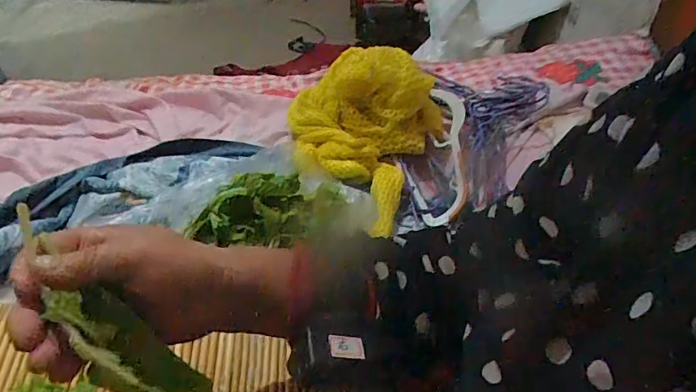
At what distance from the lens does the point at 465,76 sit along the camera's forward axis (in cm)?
92.3

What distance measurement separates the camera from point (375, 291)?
0.329 meters

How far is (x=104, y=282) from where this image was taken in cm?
26.9

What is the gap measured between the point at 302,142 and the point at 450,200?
23.9 cm

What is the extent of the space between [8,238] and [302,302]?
0.438 meters

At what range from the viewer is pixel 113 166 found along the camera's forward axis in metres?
0.682

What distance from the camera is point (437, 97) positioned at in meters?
0.755

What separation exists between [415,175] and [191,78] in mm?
498

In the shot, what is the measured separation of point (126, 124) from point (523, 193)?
726 mm

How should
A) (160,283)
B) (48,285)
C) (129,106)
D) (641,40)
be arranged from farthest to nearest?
(641,40) > (129,106) > (160,283) > (48,285)

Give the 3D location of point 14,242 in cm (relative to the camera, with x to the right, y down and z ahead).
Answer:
(-38.8, 5.4, 56.3)

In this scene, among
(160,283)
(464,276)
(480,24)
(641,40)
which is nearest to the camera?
(160,283)

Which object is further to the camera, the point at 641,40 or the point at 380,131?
the point at 641,40

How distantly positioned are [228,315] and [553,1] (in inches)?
72.99

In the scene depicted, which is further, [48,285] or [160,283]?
[160,283]

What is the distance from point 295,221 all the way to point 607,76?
27.89 inches

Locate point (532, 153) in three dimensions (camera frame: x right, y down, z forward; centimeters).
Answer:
(28.7, -6.6, 75.3)

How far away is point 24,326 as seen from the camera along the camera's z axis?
0.246m

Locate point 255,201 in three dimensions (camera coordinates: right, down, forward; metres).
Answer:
(-0.102, 0.006, 0.536)

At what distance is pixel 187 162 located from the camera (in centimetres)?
68.6

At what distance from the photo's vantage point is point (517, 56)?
39.50 inches

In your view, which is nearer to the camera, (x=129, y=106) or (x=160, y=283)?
(x=160, y=283)

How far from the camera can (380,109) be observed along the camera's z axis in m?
0.707
